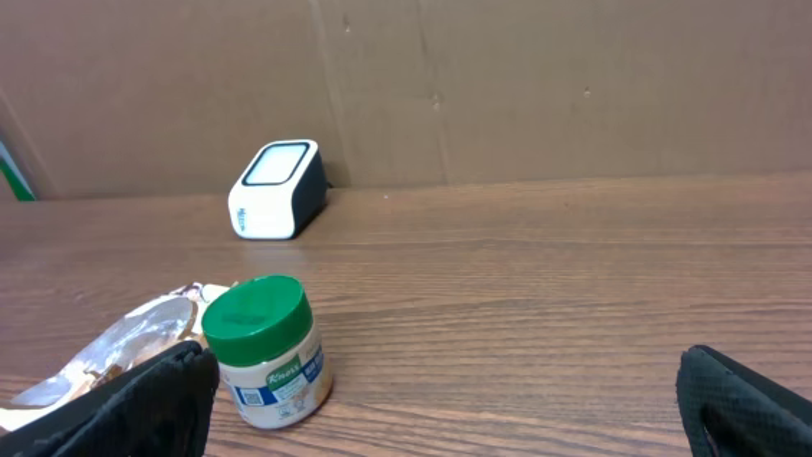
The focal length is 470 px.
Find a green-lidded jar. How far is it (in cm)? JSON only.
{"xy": [256, 321], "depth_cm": 29.1}
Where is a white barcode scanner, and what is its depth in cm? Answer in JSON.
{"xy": [276, 200], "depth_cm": 55.5}
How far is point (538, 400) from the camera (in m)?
0.310
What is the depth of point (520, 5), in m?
0.546
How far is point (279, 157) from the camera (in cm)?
61.1
